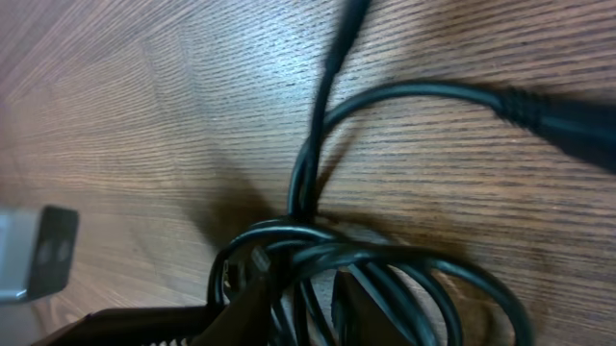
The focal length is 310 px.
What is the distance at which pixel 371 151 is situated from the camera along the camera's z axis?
0.124 meters

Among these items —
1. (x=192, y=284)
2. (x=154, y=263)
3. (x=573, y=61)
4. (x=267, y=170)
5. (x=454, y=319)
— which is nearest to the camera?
(x=573, y=61)

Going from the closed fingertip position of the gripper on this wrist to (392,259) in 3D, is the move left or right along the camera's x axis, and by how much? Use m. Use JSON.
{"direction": "right", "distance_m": 0.033}

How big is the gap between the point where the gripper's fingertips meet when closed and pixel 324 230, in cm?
4.2

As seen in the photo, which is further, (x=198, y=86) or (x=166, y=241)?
(x=166, y=241)

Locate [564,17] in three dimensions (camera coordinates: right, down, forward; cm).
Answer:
(6.9, -4.1, 8.3)

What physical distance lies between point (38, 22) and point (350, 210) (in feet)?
0.992

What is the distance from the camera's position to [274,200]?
0.162m

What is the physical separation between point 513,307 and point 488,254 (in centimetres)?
1.9

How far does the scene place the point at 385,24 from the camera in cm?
10.8

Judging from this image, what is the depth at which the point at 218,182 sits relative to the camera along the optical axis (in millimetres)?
183

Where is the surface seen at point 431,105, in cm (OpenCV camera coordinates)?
(4.4, -2.3, 10.7)

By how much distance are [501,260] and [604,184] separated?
3.8 centimetres

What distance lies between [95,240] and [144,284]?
0.291 feet

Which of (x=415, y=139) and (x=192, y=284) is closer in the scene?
(x=415, y=139)

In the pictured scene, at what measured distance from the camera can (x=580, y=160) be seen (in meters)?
0.089

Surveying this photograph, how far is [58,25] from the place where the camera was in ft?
0.783

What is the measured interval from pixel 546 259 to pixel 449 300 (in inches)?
1.35

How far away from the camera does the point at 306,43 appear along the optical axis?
12.7cm

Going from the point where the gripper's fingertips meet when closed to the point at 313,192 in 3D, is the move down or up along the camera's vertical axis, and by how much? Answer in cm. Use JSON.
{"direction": "up", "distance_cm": 2.5}

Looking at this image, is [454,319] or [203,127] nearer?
[454,319]

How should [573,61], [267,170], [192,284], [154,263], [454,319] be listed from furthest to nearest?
[154,263]
[192,284]
[267,170]
[454,319]
[573,61]

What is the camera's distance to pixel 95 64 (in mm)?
224

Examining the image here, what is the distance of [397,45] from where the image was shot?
4.25 inches

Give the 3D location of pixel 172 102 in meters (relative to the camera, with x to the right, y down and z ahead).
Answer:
(-0.079, -0.042, 0.186)

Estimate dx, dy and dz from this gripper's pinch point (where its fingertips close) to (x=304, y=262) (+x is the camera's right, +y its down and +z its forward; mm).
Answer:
(0, 5, 43)

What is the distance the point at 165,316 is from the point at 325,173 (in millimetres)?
110
